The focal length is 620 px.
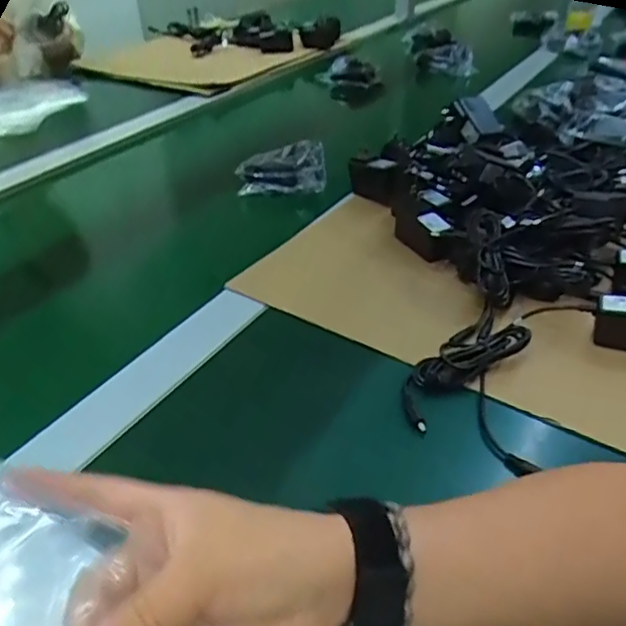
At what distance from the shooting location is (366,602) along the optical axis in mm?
255

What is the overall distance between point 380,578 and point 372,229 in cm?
48.3

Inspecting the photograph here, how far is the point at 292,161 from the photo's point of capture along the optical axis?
79.6 cm

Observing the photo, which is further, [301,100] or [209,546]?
[301,100]

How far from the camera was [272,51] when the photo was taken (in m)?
1.376

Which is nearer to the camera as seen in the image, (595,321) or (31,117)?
(595,321)

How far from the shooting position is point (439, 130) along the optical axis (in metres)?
0.755

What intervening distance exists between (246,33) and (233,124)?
0.290m

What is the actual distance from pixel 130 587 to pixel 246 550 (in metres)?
0.050

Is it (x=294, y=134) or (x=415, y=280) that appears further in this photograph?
(x=294, y=134)

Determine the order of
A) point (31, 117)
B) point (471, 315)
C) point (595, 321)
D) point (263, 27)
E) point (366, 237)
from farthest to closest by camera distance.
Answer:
point (263, 27) > point (31, 117) > point (366, 237) > point (471, 315) > point (595, 321)

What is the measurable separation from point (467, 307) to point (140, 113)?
0.895 metres

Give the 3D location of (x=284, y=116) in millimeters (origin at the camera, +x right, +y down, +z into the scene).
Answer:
(-68, -465, 1458)

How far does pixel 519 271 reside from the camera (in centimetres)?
55.3

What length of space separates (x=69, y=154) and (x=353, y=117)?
60.6 cm

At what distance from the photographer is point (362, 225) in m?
0.701

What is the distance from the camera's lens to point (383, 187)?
2.311ft

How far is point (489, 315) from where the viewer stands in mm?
537

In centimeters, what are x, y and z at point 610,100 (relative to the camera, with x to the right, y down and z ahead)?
(44.7, -32.0, 92.9)

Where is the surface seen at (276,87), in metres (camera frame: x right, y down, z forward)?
(-0.081, -0.508, 1.388)

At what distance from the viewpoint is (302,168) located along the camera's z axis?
800mm

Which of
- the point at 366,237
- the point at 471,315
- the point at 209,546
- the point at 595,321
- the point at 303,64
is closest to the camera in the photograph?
the point at 209,546

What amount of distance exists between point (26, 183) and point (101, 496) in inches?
51.48
